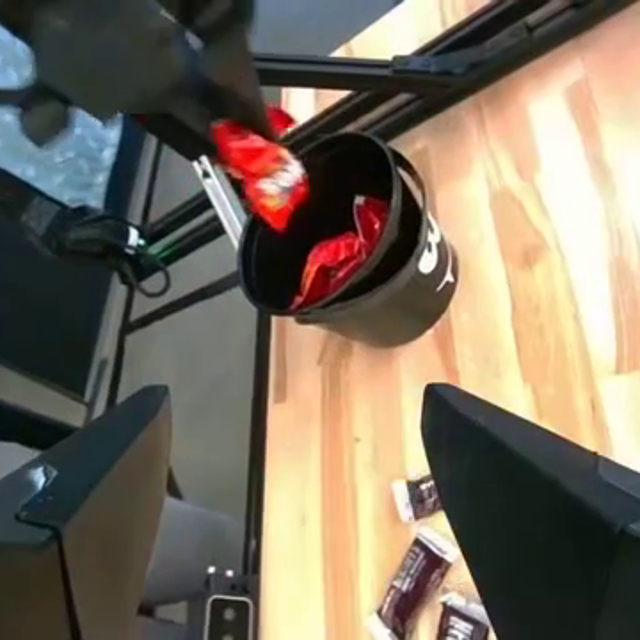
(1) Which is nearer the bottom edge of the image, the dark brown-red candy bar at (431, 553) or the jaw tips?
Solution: the dark brown-red candy bar at (431, 553)
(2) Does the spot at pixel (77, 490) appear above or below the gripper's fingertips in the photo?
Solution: below
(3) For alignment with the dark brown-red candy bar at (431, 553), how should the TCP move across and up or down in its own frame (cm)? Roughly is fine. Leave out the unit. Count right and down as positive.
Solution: (10, 22)
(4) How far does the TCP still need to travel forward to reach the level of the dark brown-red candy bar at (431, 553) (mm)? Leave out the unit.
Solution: 198
